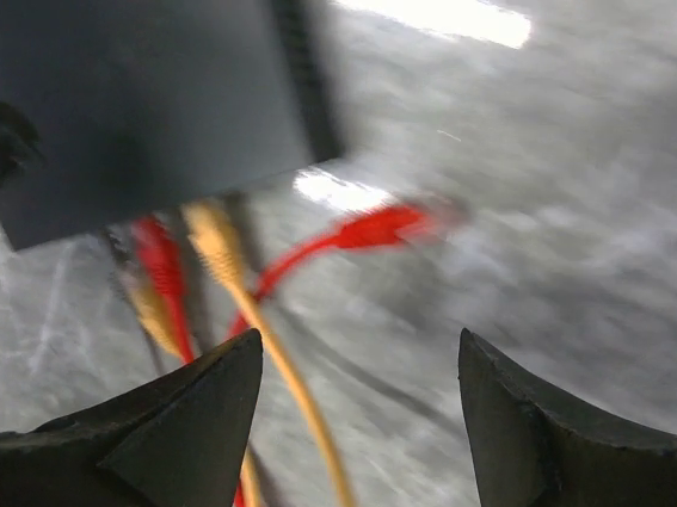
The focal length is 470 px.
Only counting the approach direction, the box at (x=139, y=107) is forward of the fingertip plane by 6 cm.
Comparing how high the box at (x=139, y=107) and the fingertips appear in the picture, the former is higher.
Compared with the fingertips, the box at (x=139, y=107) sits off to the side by 7 cm to the left.
